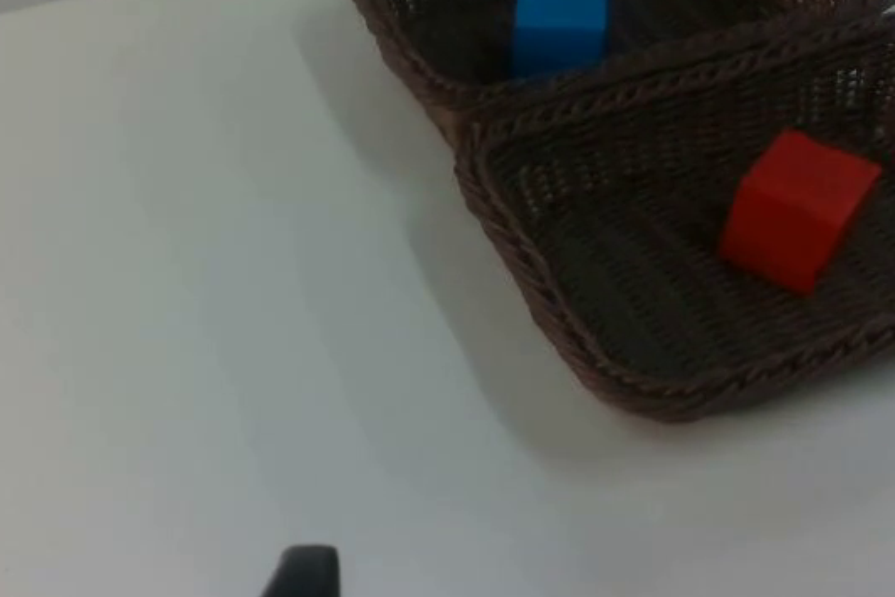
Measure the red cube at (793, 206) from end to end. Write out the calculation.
Real size ≈ 6.7 cm
Edges: (756, 272), (828, 147)
Size in the image = √((828 − 756)² + (272 − 147)²) = 144 px
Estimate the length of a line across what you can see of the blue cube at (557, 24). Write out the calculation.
Real size ≈ 4.9 cm
Edges: (514, 24), (605, 24)
Size in the image = 605 − 514 = 91 px
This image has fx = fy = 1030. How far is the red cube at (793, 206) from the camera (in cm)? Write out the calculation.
Depth = focal length × real size ÷ size in the image = 1030 × 6.7 ÷ 144 = 47.9 cm
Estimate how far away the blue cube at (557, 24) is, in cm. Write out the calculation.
Depth = focal length × real size ÷ size in the image = 1030 × 4.9 ÷ 91 = 55.5 cm
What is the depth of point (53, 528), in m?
0.456
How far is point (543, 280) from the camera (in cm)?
45.4
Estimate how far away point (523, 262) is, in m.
0.462
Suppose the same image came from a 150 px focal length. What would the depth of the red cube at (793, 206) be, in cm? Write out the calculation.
Depth = focal length × real size ÷ size in the image = 150 × 6.7 ÷ 144 = 7.0 cm
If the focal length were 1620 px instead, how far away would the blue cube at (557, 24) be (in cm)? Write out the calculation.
Depth = focal length × real size ÷ size in the image = 1620 × 4.9 ÷ 91 = 87.2 cm
